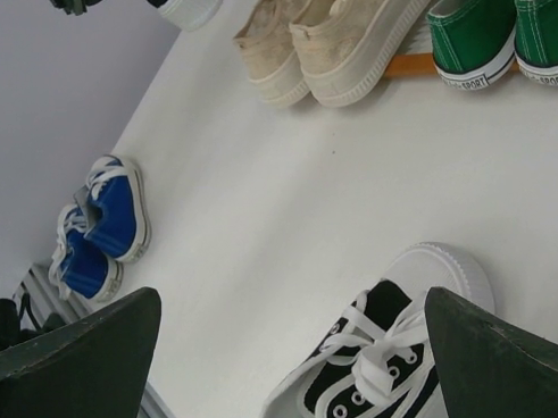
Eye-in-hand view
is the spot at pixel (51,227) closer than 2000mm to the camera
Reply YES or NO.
YES
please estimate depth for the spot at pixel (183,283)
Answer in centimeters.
The spot at pixel (183,283) sits about 56cm away.
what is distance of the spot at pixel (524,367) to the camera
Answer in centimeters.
Around 8cm.
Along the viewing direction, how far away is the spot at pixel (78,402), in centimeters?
The depth is 9cm.
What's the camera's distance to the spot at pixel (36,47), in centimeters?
I'd estimate 83cm.
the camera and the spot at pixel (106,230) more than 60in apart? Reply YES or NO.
NO
